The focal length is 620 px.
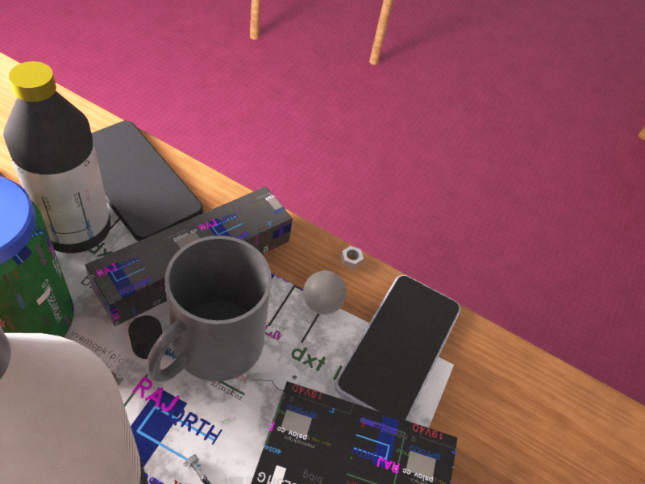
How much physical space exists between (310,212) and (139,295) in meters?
1.032

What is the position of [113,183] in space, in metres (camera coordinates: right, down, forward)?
(-0.210, -0.059, 0.627)

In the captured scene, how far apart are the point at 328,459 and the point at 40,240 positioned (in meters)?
0.263

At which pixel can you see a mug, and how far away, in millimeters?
(214,294), 557 millimeters

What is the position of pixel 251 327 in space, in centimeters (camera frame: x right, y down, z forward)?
(-5.4, 6.5, 47.5)

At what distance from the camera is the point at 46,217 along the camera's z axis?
0.540 m

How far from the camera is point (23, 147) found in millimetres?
478

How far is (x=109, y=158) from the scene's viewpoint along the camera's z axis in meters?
0.646

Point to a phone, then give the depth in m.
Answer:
(141, 182), 0.633 m

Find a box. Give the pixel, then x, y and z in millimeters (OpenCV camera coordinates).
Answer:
(147, 260), at (-153, 16, 543)

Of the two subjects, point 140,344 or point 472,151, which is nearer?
point 140,344

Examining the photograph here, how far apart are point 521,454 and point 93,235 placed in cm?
42.4

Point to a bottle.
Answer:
(56,160)

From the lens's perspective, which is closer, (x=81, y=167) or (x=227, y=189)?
(x=81, y=167)

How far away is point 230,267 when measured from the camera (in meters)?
0.524

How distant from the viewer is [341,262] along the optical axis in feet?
2.024

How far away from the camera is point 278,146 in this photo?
1670mm

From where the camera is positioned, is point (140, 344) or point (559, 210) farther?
point (559, 210)

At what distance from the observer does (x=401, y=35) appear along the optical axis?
2048mm

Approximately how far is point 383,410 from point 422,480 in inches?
2.72

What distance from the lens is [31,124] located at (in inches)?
18.51
